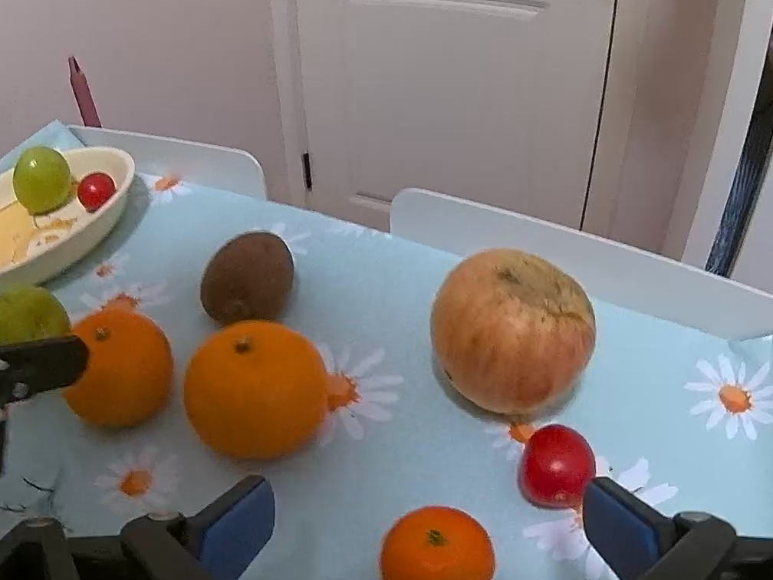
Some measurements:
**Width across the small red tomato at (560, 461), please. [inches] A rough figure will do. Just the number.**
1

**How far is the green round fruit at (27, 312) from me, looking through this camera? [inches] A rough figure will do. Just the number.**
9

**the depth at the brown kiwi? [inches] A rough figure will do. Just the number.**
11

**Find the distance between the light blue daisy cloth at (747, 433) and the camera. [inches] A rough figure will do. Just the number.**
9

